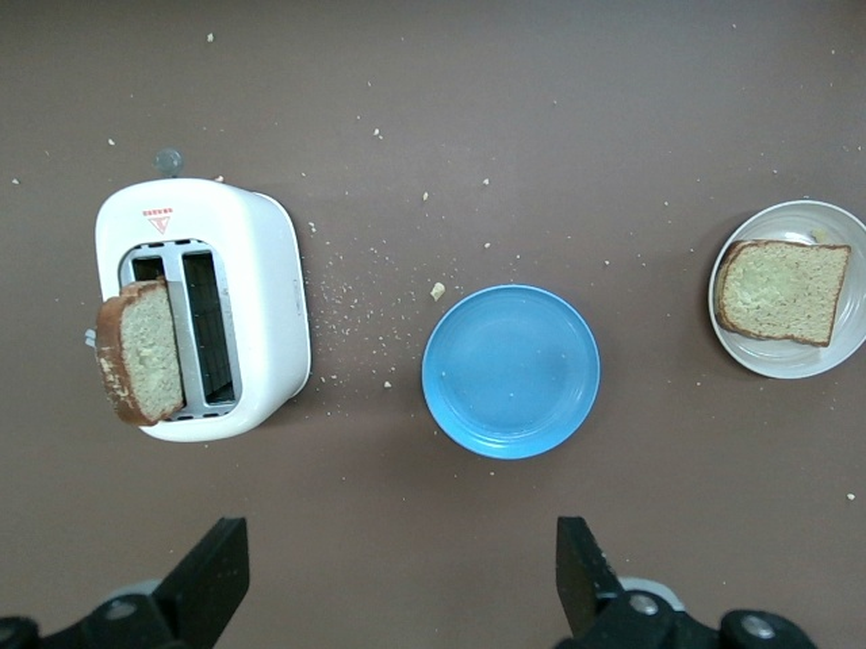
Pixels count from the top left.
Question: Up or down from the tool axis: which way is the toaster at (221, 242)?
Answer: up

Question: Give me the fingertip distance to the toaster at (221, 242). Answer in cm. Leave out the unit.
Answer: 33.4

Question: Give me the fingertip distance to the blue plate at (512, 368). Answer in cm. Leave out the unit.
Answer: 44.6

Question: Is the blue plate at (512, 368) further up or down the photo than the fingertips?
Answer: up

